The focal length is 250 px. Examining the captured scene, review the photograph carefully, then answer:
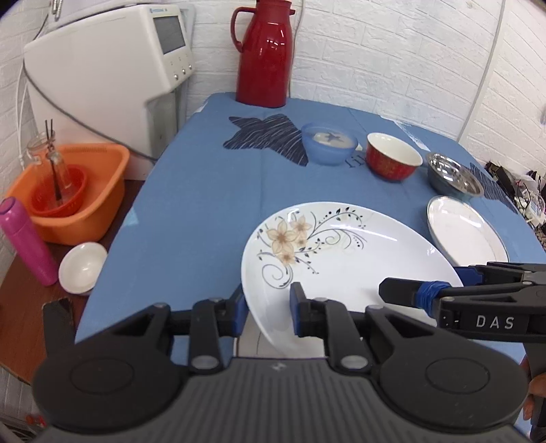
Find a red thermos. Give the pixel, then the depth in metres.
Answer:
[264, 55], 0.507 metres

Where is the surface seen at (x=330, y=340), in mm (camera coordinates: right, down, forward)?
(15, 35, 71)

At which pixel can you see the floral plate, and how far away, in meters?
(341, 258), 0.207 meters

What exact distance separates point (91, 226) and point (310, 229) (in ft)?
1.410

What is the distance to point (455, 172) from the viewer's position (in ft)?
1.466

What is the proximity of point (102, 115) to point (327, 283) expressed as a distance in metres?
0.612

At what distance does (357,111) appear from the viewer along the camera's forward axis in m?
0.698

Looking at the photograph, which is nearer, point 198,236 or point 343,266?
point 343,266

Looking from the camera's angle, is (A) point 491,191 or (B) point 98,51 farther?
(A) point 491,191

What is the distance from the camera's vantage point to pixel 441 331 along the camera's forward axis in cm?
6.6

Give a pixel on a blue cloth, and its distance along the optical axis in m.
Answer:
(204, 211), 0.303 m

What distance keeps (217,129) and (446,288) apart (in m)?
0.468

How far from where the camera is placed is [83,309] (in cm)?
32.6

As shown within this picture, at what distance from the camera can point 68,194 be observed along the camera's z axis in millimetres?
436

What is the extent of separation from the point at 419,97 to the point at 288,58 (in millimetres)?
457

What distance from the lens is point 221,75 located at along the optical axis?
628mm

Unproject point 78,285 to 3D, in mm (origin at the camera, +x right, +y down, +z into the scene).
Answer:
(-369, 106, 343)

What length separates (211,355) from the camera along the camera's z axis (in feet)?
0.204

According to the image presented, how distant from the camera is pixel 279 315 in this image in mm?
150

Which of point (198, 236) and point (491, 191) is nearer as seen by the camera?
point (198, 236)
